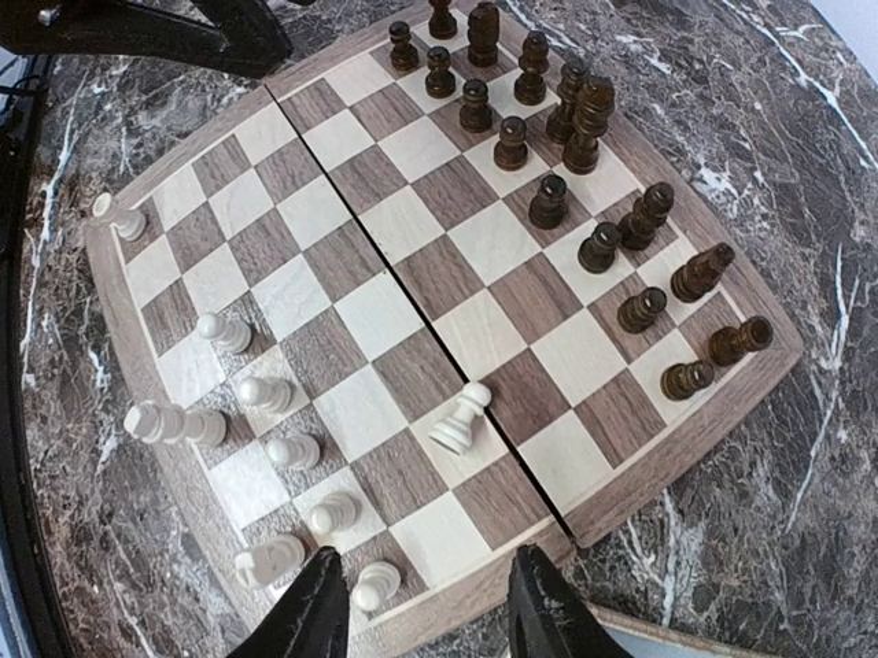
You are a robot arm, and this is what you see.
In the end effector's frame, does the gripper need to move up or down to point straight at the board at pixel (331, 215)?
up
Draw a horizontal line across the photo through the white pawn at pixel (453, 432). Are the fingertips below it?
yes
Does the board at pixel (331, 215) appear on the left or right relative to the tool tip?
left
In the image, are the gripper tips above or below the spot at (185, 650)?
above
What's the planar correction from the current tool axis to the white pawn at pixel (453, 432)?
right 0.4 inches, then down 0.9 inches
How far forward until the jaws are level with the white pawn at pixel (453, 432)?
3.1 inches
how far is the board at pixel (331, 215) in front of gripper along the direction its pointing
5.9 inches
